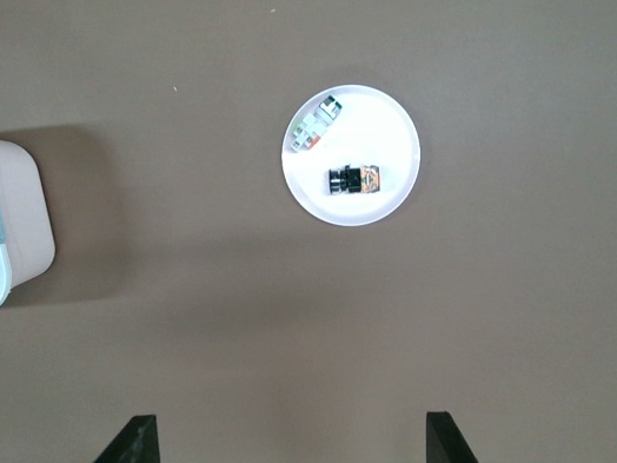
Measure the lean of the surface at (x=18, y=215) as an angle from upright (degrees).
Around 11°.

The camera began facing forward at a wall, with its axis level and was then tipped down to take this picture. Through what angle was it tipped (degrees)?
Around 80°.

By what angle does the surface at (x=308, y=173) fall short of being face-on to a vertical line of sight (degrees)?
Around 5°.

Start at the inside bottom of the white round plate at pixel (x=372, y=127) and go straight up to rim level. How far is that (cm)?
Around 1.1 cm.

